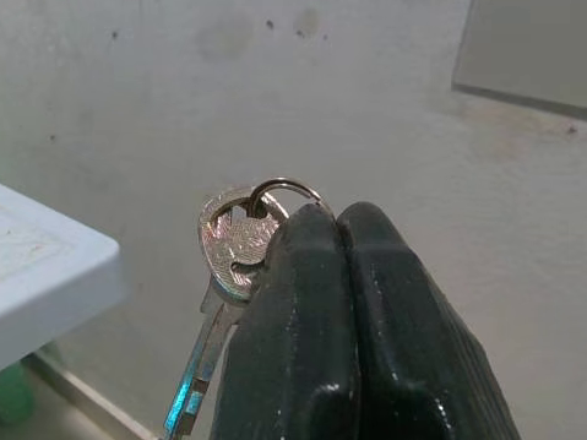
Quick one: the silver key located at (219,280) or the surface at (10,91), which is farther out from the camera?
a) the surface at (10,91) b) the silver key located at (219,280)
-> a) the surface at (10,91)
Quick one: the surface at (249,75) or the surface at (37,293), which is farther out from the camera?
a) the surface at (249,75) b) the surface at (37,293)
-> a) the surface at (249,75)
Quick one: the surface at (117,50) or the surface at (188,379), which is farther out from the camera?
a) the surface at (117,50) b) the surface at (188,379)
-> a) the surface at (117,50)
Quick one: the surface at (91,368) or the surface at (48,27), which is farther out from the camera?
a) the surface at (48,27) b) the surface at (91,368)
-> b) the surface at (91,368)
